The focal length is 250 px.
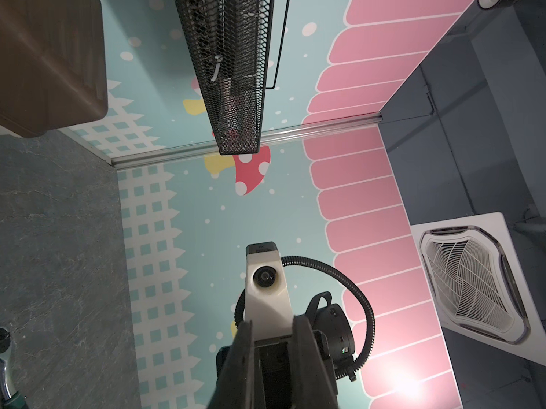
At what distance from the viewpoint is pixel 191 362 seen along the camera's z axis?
0.732 meters

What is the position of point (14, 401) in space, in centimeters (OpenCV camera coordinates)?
(-33.3, 23.7, 31.8)

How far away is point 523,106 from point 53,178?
2.554 meters

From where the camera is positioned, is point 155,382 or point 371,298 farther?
point 371,298

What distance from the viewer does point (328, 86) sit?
69.4 cm

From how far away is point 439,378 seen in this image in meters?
0.796

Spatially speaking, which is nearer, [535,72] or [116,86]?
[116,86]

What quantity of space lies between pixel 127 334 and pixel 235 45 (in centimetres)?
71.1

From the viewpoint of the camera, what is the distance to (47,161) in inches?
18.25

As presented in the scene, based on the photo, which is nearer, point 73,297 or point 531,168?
point 73,297

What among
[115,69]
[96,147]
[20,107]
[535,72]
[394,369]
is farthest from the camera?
[535,72]

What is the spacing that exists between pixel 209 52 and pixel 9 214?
390 mm

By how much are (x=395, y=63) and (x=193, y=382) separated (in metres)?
1.024

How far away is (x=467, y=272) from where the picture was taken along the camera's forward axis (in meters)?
2.028

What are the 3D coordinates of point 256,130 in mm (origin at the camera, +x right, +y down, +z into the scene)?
(-28, -123, 430)

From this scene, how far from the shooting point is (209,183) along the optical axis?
2.722 ft

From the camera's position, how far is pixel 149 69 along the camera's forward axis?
0.479 m

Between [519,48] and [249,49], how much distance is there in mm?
2368

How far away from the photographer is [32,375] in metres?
0.362

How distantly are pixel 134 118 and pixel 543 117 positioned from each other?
2350 mm

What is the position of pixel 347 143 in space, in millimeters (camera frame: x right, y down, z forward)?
(278, -214, 915)

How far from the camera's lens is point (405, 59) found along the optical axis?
666 millimetres

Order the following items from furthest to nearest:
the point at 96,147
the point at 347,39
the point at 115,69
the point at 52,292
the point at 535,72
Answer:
the point at 535,72
the point at 96,147
the point at 347,39
the point at 115,69
the point at 52,292
